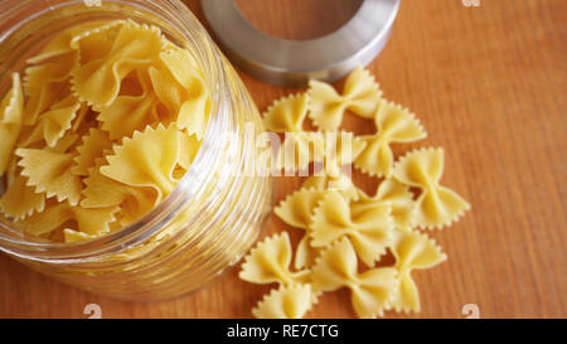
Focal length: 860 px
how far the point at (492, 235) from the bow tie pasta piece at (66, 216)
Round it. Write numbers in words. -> Twenty centimetres
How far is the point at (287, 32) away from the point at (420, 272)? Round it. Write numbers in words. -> Fourteen centimetres
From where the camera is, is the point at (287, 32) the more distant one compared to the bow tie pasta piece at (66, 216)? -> Yes
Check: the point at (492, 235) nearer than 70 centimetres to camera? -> Yes
